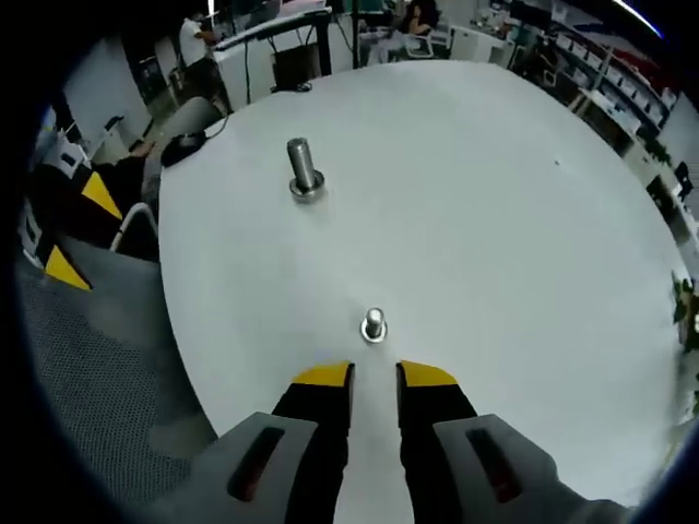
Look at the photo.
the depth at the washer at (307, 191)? The camera is 8.9 inches from the washer at (307, 191).
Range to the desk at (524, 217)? That's 8.9 inches.
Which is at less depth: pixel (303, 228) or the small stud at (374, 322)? The small stud at (374, 322) is closer to the camera.
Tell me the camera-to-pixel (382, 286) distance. The depth is 7.6 inches.
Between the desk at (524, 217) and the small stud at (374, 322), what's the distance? 8.7 inches or so.
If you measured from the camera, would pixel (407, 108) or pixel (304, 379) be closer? Pixel (304, 379) is closer to the camera.
